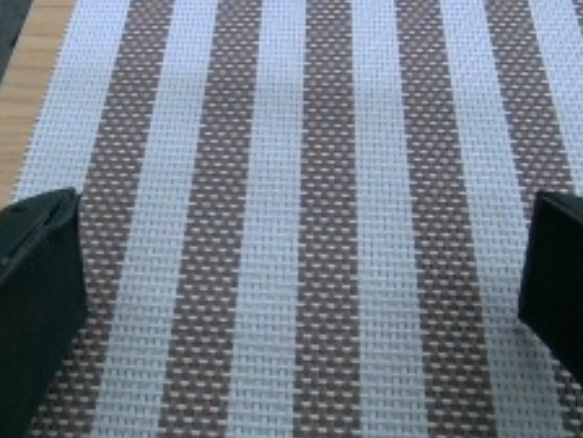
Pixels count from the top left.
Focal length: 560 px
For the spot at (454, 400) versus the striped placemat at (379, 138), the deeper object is the striped placemat at (379, 138).
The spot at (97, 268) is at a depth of 0.107 m.
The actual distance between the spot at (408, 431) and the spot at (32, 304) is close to 0.063 m.
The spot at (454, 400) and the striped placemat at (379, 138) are 0.054 m apart.
